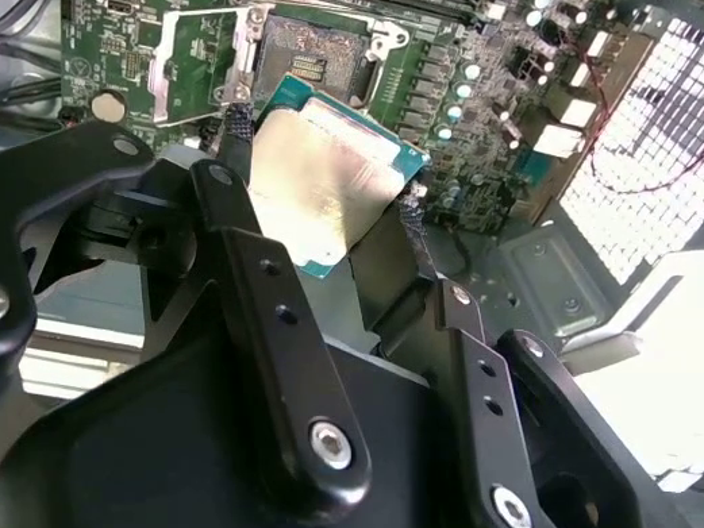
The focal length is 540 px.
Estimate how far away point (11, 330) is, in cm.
6.1
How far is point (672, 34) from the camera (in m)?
0.257
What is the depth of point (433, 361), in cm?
10.0
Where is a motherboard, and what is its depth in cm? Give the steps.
Location: (433, 12)
Edge pixels: (64, 65), (577, 65)
Size in pixels = 577 - 64 = 513 px
Physical size ≈ 29.7 cm
Distance from the camera = focal length × physical size / size in pixels = 540 × 29.7 / 513 = 31.3 cm
